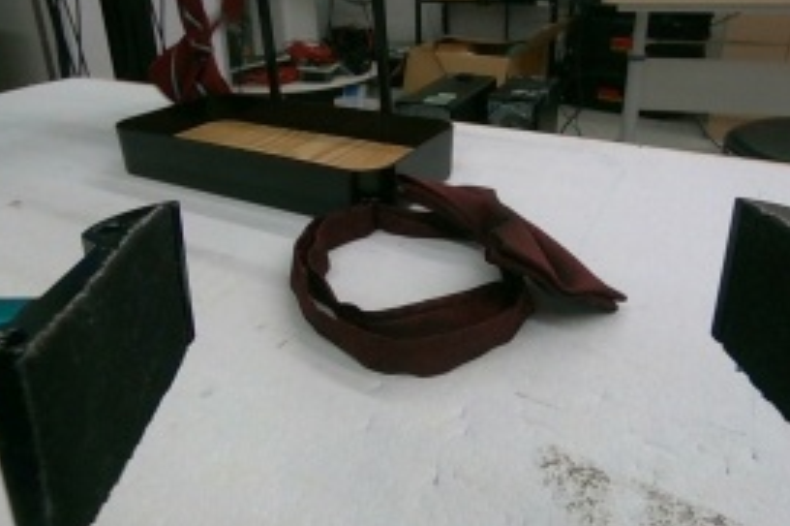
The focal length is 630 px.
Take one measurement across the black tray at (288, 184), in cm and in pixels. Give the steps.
True size ~ 19.8 cm
Edge pixels: (119, 135), (445, 175)
Apparent size = sqrt((445 - 119)**2 + (175 - 135)**2) = 328 px
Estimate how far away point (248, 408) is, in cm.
19.6
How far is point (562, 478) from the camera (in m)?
0.167
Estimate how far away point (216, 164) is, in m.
0.350
